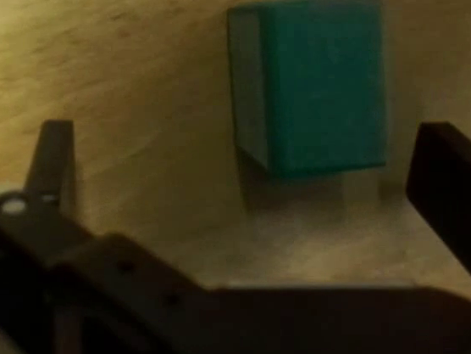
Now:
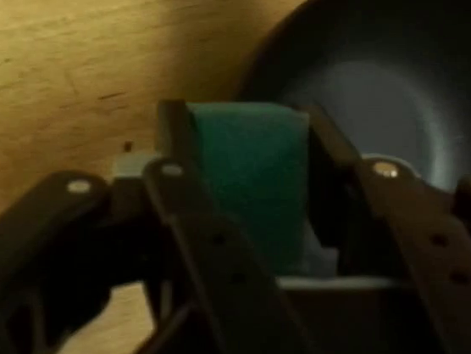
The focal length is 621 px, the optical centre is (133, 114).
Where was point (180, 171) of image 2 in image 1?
on the gripper
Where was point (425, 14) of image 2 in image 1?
out of view
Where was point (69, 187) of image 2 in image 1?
on the gripper
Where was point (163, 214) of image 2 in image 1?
on the gripper
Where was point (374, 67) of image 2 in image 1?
out of view
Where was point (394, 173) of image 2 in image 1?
on the gripper
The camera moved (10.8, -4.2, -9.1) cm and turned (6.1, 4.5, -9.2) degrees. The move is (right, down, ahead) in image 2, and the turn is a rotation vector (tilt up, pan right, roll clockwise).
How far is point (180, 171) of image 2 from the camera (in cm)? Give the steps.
Same point in image 1: it moves with the camera, so can't triangulate
Depth by eye ≈ 12.7 cm
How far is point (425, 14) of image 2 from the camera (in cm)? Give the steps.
Same point in image 1: out of view, so can't triangulate
Depth by eye ≈ 28.3 cm
